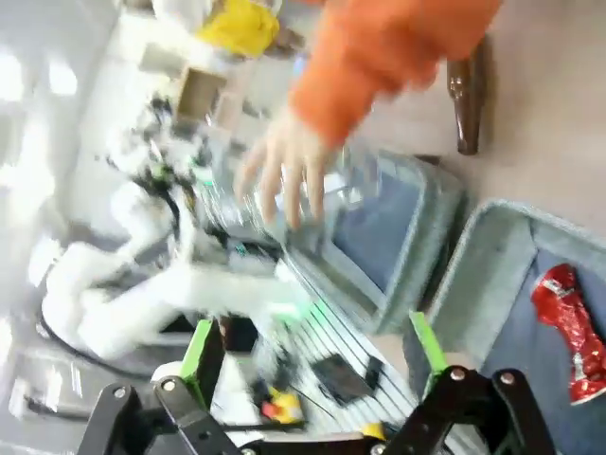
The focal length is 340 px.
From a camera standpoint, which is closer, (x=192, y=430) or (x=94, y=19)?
(x=192, y=430)

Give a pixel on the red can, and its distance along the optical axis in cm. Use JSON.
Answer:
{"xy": [570, 332], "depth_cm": 22.1}

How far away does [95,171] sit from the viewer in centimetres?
358.1

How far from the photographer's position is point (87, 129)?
10.971ft

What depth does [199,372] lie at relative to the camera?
112mm

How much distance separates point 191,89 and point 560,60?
83.88 inches

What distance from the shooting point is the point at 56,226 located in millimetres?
3511

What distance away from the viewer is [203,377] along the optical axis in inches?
4.46

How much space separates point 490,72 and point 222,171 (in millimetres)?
2019

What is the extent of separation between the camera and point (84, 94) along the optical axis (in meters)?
3.109

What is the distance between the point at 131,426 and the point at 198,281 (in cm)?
87.8

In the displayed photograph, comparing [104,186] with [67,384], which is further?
[104,186]

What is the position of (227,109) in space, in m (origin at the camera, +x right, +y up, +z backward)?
(-0.515, 0.846, -2.192)

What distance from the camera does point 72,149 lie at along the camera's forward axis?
332.5 cm

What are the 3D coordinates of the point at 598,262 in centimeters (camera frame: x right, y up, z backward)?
(27.0, -2.5, -23.0)

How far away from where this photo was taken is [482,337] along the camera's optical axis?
0.337m

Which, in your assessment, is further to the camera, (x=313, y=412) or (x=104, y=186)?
(x=104, y=186)

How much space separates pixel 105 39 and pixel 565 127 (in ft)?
13.575
